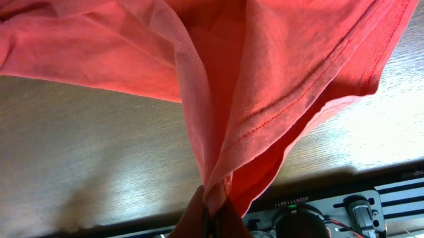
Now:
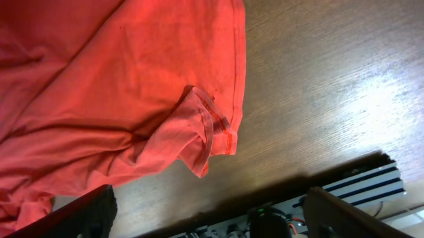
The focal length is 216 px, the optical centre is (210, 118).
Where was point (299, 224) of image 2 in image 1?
[337, 229]
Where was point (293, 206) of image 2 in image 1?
[334, 206]
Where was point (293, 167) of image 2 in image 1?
[338, 160]
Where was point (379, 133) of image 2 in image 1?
out of view
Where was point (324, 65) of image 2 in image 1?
[412, 32]
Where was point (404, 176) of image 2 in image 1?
out of view
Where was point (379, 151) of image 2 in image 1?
out of view
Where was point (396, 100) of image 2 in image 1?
out of view
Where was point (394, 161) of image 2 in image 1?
out of view
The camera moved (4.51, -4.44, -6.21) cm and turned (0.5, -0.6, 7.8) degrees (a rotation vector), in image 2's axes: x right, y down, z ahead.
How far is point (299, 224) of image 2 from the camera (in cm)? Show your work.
In image 1: (337, 229)
Lens distortion: small
Without the rotation = (337, 229) rotated by (-0.5, 0.6, -7.8) degrees = (355, 213)
Shift in x = 355 - 299 = 56 px
Pixels from centre = 355 - 210 = 145 px
Depth = (focal length · move right - pixels from centre · move ahead) / shift = (216 · 4.51 - 145 · (-6.21)) / 56 = (974.16 - (-900.45)) / 56 = 1874.61 / 56 = 33.5 cm
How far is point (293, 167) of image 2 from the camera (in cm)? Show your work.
In image 1: (338, 160)
Lens distortion: small
Without the rotation = (338, 160) rotated by (-0.5, 0.6, -7.8) degrees = (346, 144)
Shift in x = 346 - 293 = 53 px
Pixels from centre = 346 - 210 = 136 px
Depth = (focal length · move right - pixels from centre · move ahead) / shift = (216 · 4.51 - 136 · (-6.21)) / 53 = (974.16 - (-844.56)) / 53 = 1818.72 / 53 = 34.3 cm
